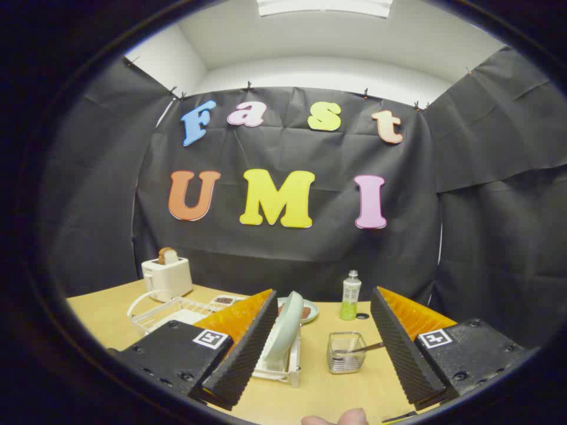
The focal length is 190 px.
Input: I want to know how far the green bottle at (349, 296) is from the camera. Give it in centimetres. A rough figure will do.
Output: Maybe 54 centimetres.
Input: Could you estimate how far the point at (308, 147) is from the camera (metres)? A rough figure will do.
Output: I'd estimate 0.94 metres.
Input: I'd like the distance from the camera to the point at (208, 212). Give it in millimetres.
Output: Approximately 932 millimetres.
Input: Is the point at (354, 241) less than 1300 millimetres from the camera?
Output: Yep.
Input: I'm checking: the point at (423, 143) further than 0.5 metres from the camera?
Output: Yep.
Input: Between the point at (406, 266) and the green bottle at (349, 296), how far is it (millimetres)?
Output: Roughly 505 millimetres.
